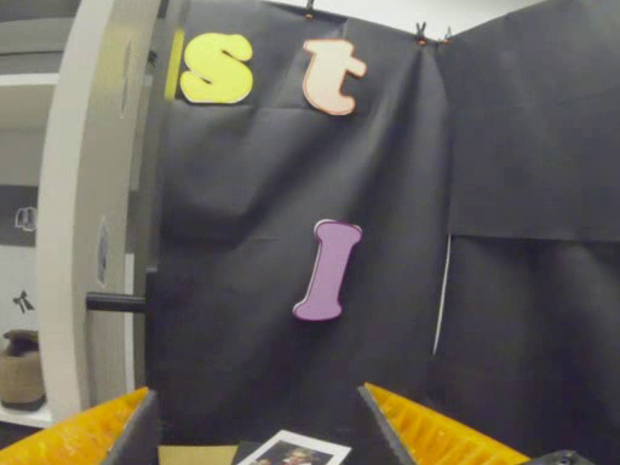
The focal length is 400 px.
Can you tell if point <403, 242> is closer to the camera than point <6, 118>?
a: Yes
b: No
b: No
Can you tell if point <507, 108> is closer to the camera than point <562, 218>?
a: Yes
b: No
b: No
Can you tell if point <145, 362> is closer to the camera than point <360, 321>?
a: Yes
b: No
a: Yes
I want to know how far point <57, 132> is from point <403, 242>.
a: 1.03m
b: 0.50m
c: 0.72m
a: 1.03m
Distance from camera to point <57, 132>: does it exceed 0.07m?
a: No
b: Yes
b: Yes
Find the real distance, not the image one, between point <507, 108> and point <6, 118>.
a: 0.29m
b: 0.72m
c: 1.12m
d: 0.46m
c: 1.12m
